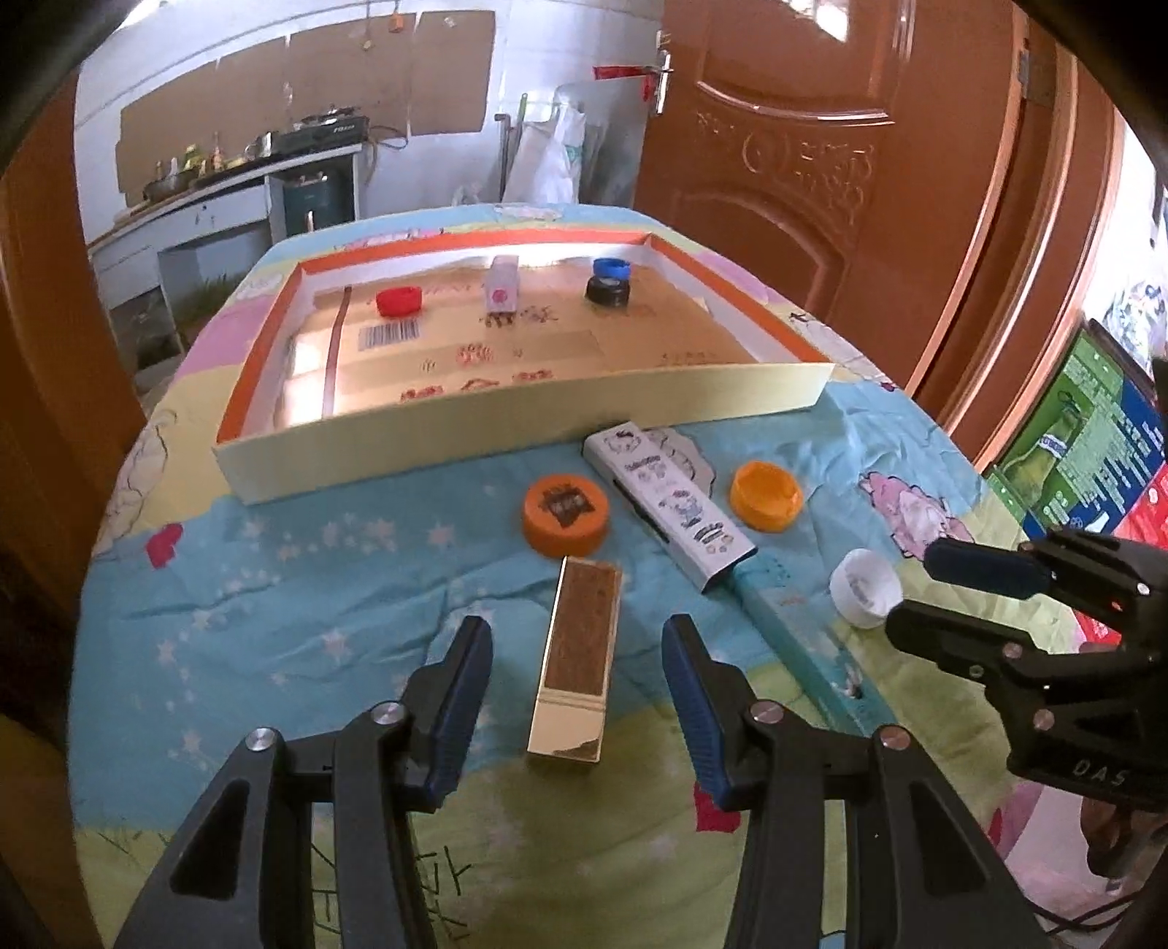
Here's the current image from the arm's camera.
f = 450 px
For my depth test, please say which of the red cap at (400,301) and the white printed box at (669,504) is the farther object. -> The red cap
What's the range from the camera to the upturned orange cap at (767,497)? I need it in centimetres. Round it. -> ~17 centimetres
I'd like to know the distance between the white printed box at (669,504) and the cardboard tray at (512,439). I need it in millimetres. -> ~67 millimetres
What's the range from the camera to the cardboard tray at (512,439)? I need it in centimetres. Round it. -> ~18 centimetres
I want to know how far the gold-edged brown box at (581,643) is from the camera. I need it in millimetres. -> ~115 millimetres
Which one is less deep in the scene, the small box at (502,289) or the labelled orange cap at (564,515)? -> The labelled orange cap
